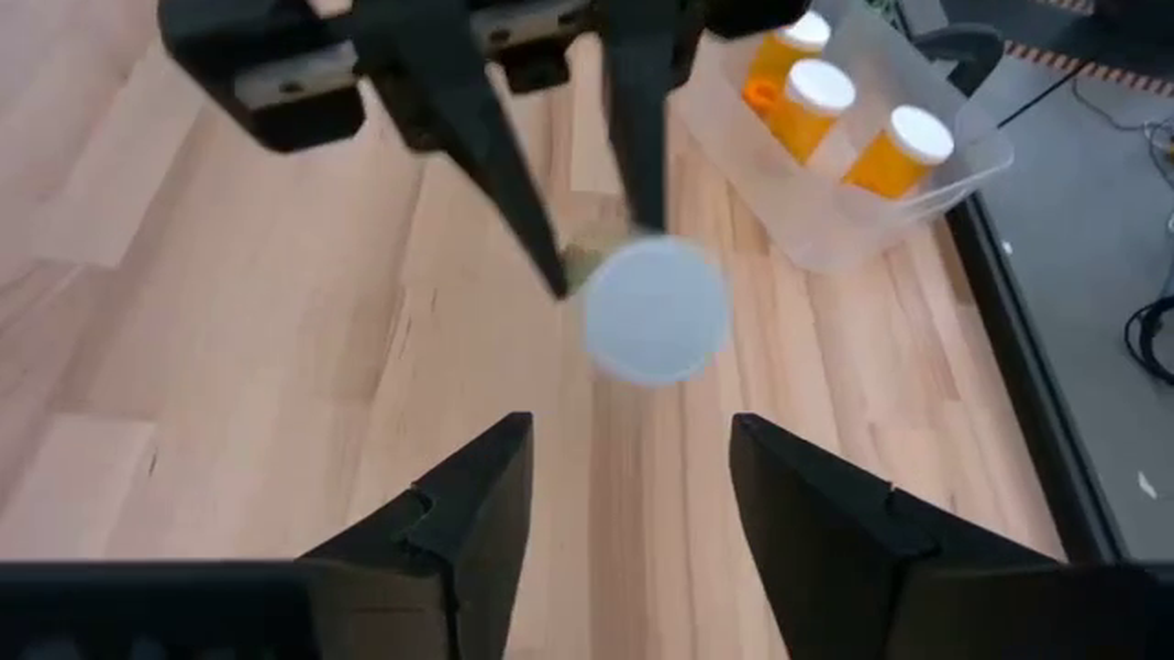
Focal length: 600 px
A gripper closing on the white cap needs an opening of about 3 centimetres.
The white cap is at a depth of 11 centimetres.
